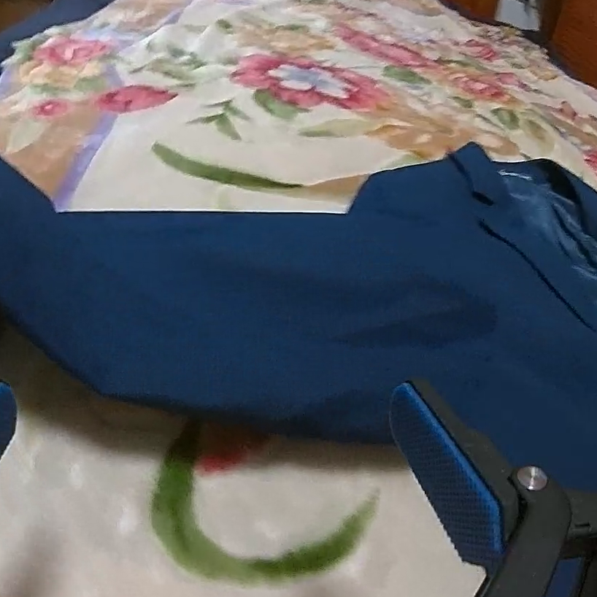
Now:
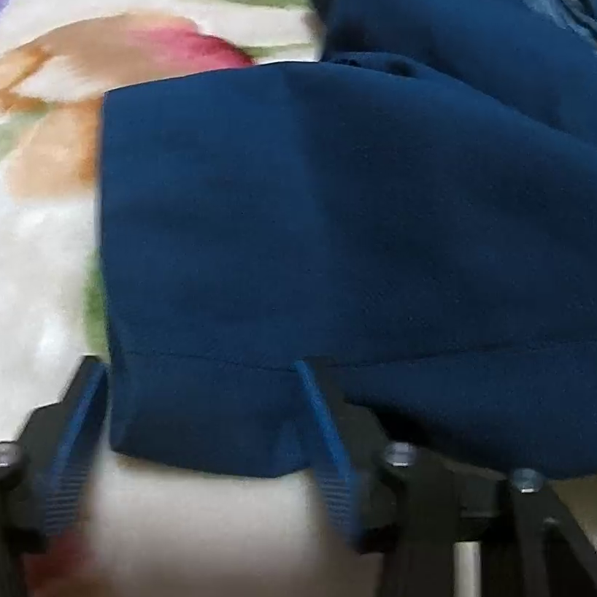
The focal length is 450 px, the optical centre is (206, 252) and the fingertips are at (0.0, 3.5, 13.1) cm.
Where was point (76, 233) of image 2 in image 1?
[147, 450]
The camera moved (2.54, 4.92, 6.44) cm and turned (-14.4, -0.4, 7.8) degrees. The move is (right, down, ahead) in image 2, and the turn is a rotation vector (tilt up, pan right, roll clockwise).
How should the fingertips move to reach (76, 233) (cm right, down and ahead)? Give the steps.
Match in image 1: (147, 450)
Lens distortion: too large to triangulate
Depth: about 14.0 cm
Right of the camera: about -4.2 cm
Down from the camera: about -0.6 cm
From the fingertips = (right, down, depth) - fingertips = (-4.2, -0.6, 14.0) - (0.0, 3.5, 13.1) = (-4.2, -4.1, 0.9) cm
Is that point where the fingertips would close? no
